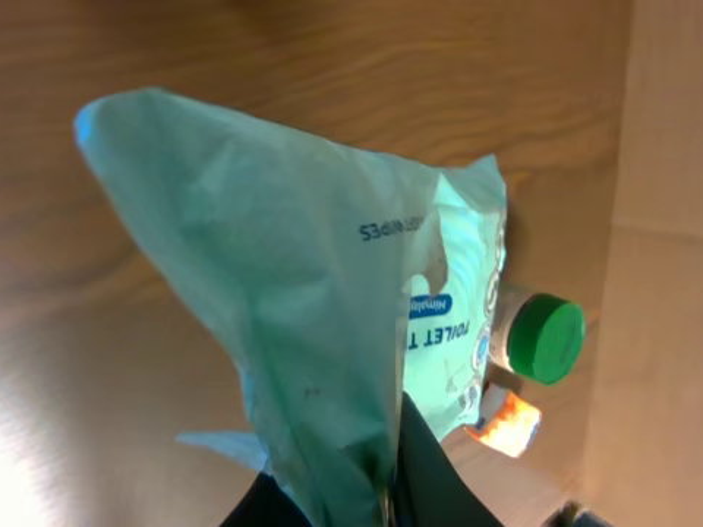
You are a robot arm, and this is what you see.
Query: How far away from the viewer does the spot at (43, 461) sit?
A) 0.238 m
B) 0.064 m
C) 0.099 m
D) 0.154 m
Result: A)
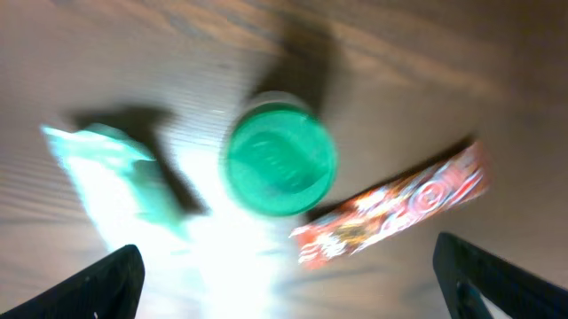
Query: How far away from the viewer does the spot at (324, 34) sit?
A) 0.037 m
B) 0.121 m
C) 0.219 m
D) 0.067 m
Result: C)
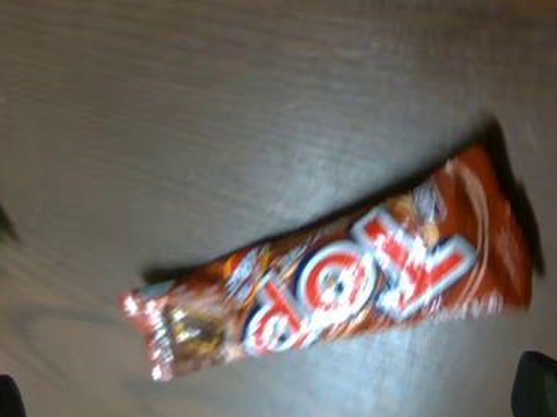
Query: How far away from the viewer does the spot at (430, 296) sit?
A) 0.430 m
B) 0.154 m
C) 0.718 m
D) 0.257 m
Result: B)
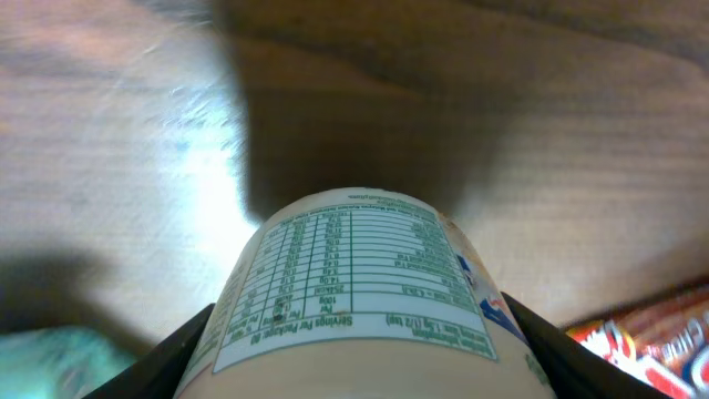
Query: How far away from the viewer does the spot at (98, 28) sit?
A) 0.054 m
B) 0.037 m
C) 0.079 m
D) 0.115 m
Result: C)
